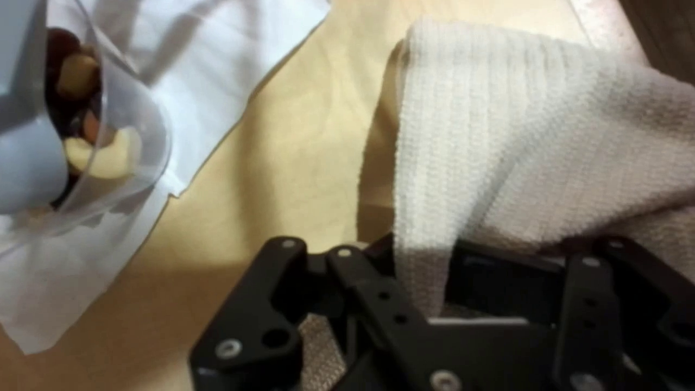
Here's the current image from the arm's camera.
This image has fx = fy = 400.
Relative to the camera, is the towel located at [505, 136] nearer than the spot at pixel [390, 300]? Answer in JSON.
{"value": false}

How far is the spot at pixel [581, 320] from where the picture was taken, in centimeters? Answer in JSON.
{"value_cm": 8.5}

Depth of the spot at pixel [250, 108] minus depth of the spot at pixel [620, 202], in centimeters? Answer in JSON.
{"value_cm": 3.8}

